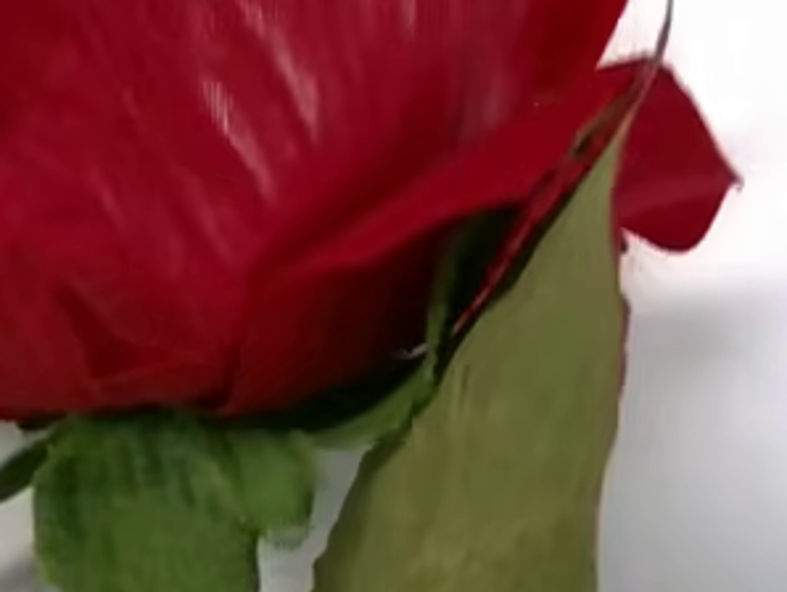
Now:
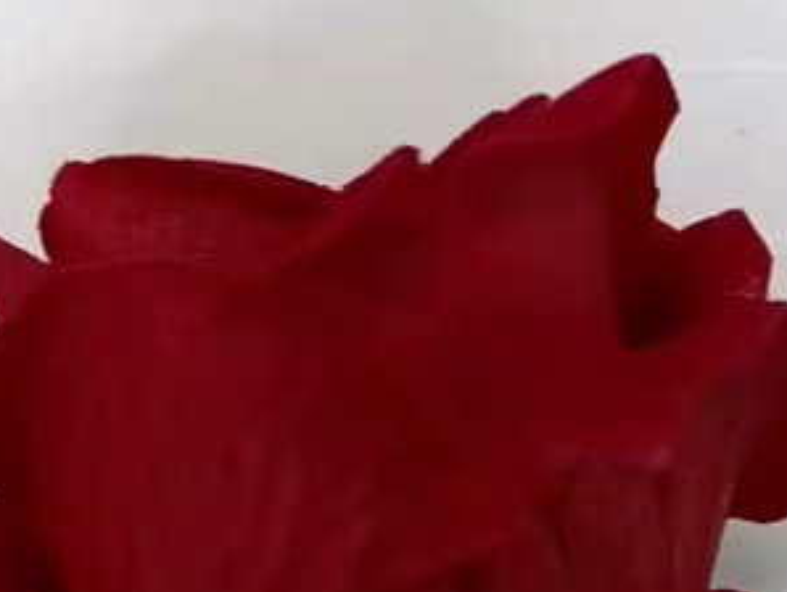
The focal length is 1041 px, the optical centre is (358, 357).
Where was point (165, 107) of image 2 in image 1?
out of view
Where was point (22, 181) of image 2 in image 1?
out of view
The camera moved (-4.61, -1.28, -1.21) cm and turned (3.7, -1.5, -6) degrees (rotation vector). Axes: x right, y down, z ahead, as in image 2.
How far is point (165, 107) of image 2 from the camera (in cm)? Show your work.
Same point in image 1: out of view, so can't triangulate
Depth by eye: about 13.2 cm
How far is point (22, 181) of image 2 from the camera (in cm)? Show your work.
Same point in image 1: out of view, so can't triangulate
Depth by eye: about 13.0 cm
